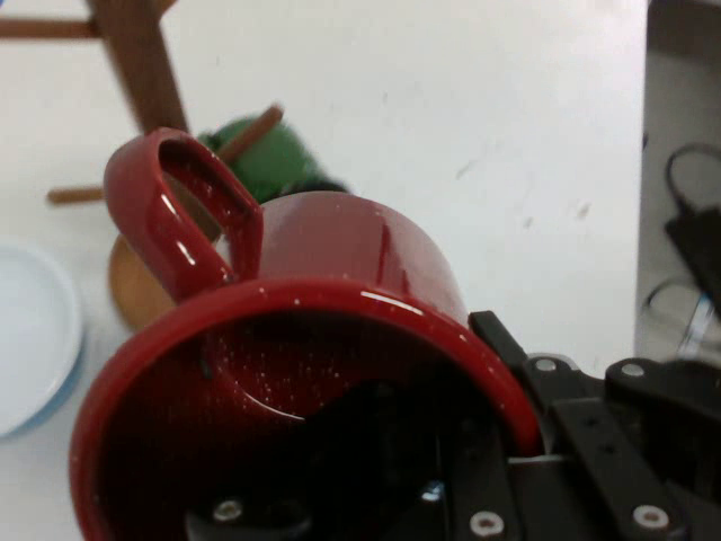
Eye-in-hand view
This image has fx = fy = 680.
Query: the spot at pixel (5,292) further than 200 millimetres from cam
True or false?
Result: True
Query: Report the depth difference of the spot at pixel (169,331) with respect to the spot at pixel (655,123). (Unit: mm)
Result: -1303
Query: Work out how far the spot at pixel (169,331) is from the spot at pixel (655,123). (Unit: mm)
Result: 1488
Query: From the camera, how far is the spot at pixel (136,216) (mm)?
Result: 137
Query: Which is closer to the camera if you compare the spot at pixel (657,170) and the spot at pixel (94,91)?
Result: spot at pixel (94,91)
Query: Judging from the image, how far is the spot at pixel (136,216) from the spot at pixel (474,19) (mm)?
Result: 572
